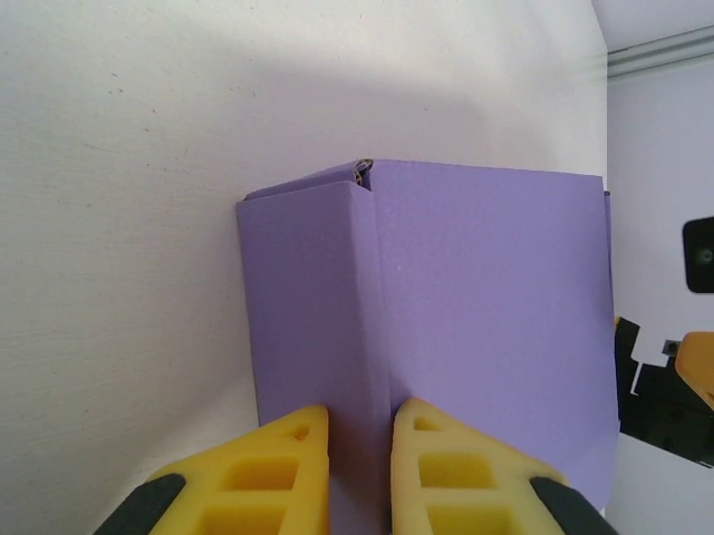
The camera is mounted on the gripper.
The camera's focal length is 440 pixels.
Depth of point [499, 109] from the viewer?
0.254 m.
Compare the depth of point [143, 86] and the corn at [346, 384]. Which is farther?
Not found.
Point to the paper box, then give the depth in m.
[491, 323], 0.112 m
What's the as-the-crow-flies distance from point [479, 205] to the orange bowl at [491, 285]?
Not in this picture.
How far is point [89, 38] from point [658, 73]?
0.767 m.
